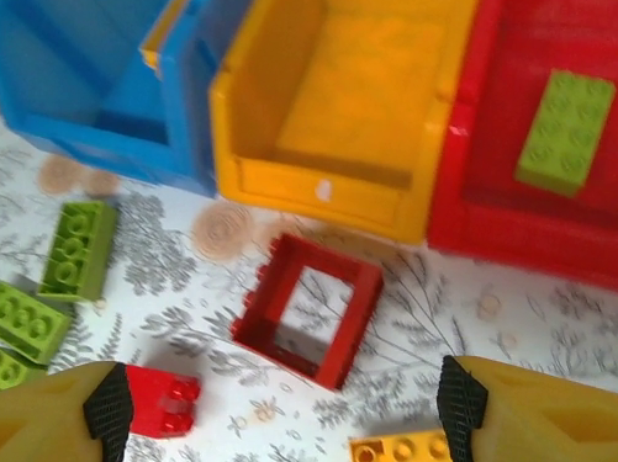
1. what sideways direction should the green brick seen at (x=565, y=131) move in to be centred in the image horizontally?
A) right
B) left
B) left
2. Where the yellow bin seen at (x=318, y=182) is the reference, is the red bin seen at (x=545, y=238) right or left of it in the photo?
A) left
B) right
B) right
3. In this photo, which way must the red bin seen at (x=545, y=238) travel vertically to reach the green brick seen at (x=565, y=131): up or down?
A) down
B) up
B) up
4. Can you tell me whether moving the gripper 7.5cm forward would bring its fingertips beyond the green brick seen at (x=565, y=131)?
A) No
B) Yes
A) No
